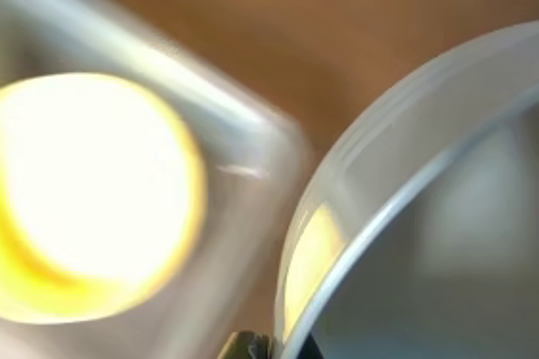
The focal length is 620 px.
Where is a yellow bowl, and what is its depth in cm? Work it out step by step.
Pixel: (64, 195)
Edges: (64, 75), (64, 321)
Apparent size = 321 − 75 = 246 px
Actual size ≈ 11.9 cm
Distance = focal length × actual size / apparent size = 620 × 11.9 / 246 = 30.0 cm
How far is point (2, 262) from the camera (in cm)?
30.6
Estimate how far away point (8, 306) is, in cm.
29.2
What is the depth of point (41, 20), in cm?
36.5
